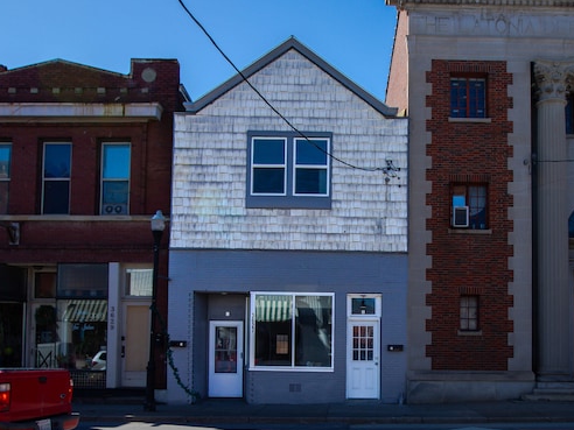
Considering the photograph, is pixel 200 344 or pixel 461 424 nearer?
pixel 461 424

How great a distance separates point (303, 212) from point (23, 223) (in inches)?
286

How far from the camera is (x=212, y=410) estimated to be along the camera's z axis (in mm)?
17321

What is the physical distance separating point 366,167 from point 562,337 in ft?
21.9

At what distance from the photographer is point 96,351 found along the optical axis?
19.6 meters

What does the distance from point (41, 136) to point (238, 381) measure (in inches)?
326

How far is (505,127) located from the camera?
19.8 meters

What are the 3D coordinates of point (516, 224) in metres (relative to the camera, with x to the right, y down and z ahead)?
(5.94, 0.24, 19.48)

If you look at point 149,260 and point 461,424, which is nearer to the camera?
point 461,424

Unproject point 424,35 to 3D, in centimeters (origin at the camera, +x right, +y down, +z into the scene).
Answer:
(361, -473, 1990)

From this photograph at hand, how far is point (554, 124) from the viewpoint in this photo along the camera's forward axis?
1979cm

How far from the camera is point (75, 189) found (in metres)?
19.7

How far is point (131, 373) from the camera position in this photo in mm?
19554

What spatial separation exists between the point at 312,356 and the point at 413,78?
7.67m

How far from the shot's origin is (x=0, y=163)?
66.0 ft

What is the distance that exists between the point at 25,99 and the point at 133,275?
5.44m

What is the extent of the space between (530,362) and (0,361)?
44.9 ft

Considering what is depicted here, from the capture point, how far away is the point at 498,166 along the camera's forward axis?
19.6 metres

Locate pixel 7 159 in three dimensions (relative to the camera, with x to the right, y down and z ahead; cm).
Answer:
(-744, -149, 2011)

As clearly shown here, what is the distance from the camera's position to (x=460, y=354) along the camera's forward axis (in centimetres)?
1904
